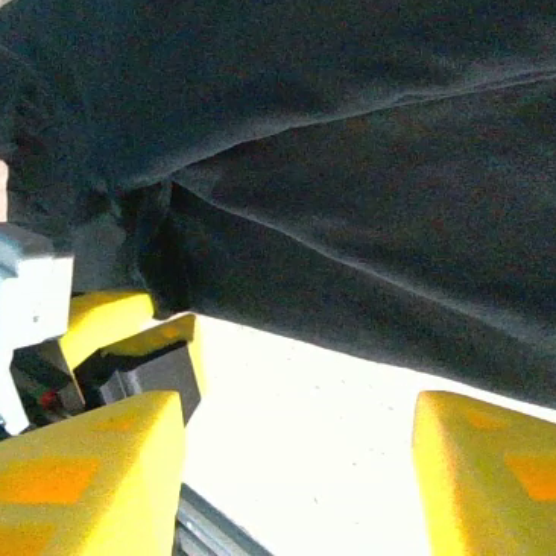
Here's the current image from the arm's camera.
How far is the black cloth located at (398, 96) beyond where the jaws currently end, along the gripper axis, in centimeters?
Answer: 13.3
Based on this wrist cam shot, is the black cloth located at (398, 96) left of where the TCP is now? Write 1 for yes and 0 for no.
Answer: 0
